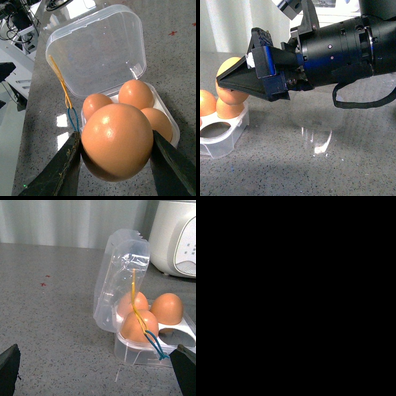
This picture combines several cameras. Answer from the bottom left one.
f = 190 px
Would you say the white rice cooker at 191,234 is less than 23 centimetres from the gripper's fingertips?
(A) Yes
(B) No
(B)
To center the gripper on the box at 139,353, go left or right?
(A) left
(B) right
(B)
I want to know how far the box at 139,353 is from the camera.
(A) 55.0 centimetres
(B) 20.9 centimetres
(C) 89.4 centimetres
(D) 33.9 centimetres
(B)
